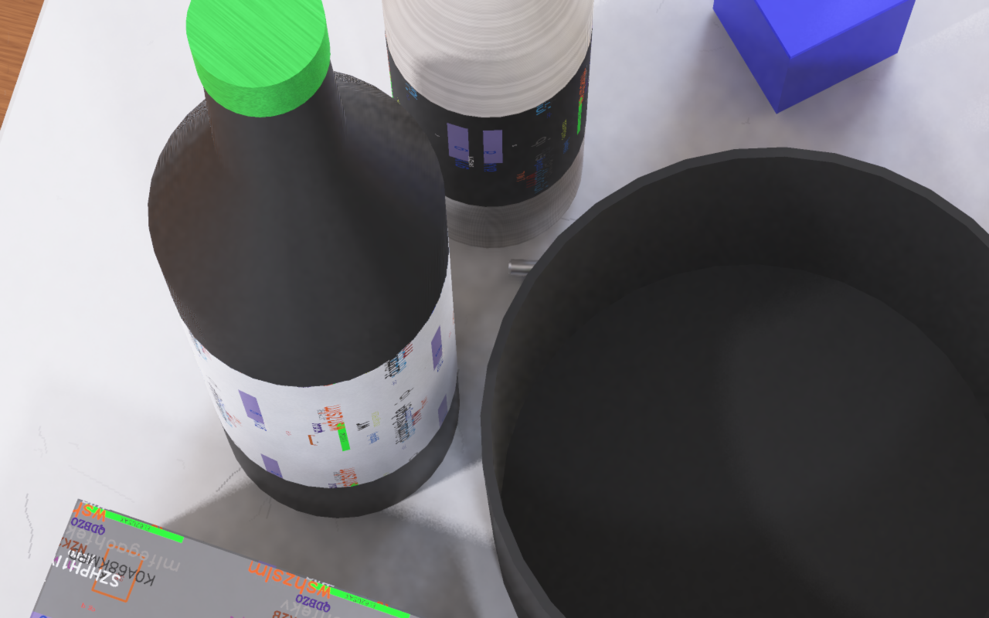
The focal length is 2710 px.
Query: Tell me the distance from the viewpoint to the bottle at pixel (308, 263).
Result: Approximately 65.7 centimeters.
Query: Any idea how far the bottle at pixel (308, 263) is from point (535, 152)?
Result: approx 16.7 centimeters
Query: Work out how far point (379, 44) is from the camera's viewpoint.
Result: About 90.6 centimeters.
